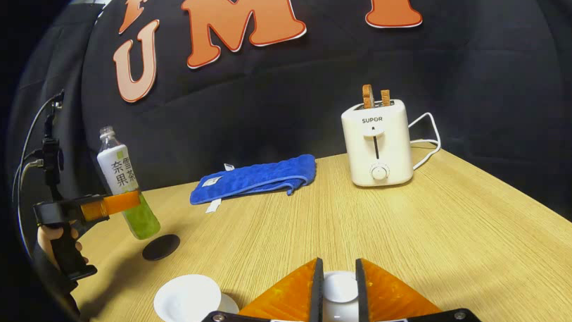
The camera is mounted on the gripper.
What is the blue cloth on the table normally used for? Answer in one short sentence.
It is normally used for wiping or drying things.

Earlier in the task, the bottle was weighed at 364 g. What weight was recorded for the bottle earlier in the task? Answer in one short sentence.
The bottle's recorded weight was 364 g.

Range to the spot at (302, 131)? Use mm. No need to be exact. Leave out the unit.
642

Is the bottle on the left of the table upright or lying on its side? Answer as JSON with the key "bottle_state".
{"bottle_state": "upright"}

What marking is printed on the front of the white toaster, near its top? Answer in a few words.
The word SUPOR

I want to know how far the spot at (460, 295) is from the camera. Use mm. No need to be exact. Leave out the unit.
119

